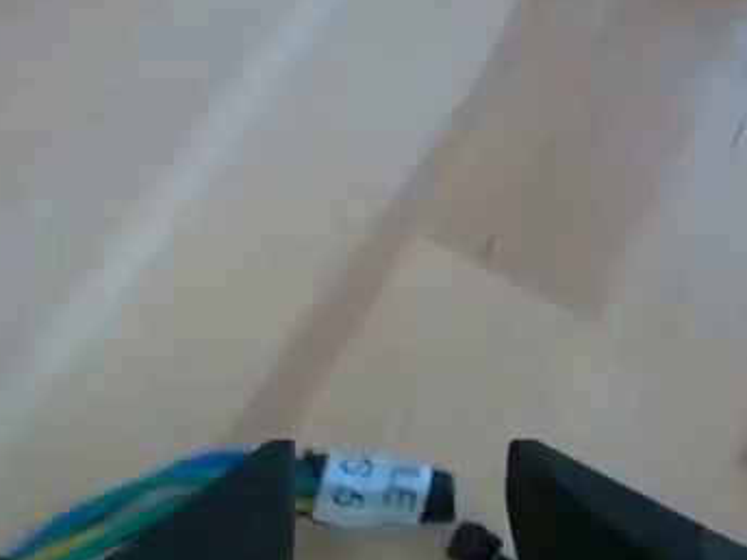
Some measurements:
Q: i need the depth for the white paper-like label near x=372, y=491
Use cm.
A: Somewhere near 11.7 centimeters.
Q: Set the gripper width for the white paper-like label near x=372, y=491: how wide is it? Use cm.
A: roughly 1.2 centimeters
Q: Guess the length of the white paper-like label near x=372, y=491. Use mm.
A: It's 18 millimeters long.
